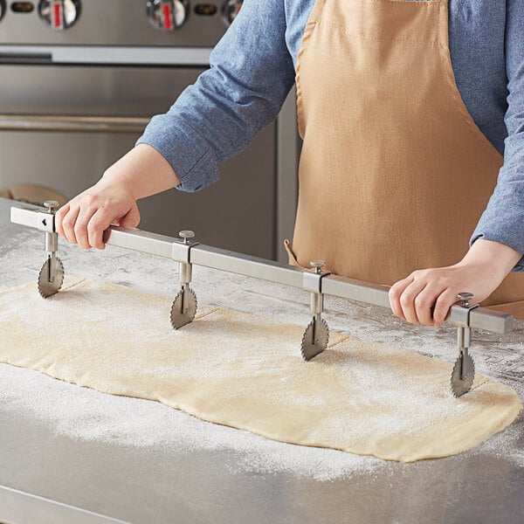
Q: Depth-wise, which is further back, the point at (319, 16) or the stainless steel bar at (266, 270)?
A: The point at (319, 16).
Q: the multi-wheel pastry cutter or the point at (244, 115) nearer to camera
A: The multi-wheel pastry cutter.
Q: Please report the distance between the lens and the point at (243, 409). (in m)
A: Roughly 1.73 m.
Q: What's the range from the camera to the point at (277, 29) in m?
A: Roughly 2.21 m.
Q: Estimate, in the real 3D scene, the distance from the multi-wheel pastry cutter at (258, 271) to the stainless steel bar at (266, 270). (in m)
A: Roughly 0.01 m.
